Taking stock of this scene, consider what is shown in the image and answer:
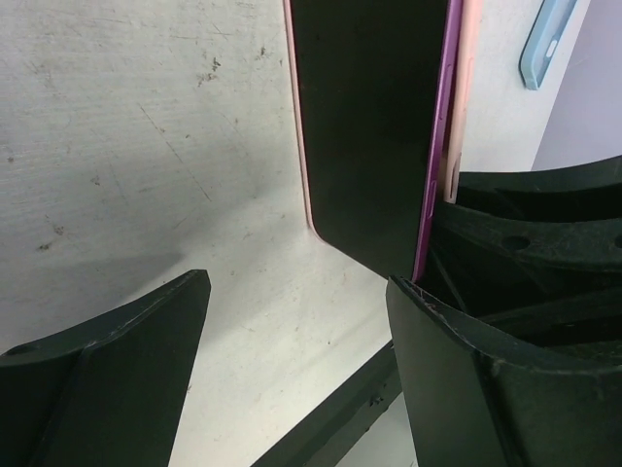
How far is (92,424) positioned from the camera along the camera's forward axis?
0.241ft

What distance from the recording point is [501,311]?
0.486ft

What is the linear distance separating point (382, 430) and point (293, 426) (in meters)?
0.258

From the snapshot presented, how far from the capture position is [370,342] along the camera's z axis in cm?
36.3

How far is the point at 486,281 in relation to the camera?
0.492ft

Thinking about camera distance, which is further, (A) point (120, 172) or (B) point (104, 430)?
(A) point (120, 172)

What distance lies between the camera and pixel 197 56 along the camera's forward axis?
134mm

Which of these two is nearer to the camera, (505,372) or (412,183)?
(505,372)

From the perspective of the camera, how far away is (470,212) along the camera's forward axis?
0.504 ft

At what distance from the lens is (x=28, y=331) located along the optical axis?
125mm

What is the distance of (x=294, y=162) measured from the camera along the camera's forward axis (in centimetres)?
19.2

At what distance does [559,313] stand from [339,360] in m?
0.220

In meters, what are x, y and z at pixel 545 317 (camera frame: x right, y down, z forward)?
(0.082, 0.028, 0.132)

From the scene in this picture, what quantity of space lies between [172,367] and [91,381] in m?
0.043

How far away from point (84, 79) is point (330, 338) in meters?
0.238

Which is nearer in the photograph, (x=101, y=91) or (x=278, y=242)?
(x=101, y=91)

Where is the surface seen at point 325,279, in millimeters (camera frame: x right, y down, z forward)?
(11, 28, 257)
